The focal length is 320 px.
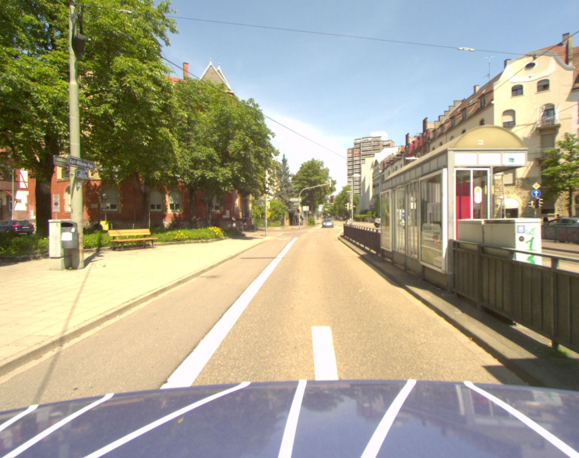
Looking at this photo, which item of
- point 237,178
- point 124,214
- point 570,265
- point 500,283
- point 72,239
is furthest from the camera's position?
point 124,214

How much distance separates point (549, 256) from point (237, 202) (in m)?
35.2

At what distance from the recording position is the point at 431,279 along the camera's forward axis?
6437 millimetres

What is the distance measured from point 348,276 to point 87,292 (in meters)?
6.21

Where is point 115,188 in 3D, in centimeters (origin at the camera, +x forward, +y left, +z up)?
(3294, 1728, 410)

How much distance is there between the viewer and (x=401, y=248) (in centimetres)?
847

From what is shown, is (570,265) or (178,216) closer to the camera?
(570,265)

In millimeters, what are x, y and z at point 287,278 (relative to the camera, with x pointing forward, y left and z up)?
(8868, 18, -1333)

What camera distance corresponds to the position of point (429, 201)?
6146 millimetres

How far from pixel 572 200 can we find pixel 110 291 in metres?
39.6

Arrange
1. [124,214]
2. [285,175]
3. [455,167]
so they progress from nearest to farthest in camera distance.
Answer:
[455,167]
[124,214]
[285,175]

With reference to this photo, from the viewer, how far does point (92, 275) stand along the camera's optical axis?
887 cm

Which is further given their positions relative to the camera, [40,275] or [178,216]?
[178,216]

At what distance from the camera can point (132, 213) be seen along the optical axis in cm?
3401

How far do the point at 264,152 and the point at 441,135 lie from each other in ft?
137

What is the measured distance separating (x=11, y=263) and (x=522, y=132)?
1791 inches

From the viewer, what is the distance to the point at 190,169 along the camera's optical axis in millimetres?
21046

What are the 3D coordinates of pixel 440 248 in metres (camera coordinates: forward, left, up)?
(5.72, -2.76, -0.35)

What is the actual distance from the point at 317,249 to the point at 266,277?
7505 millimetres

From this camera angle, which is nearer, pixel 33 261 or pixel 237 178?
pixel 33 261

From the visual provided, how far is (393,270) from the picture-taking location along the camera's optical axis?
9.13 m

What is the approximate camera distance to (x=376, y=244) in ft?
38.8

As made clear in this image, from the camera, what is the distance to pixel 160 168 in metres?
15.4
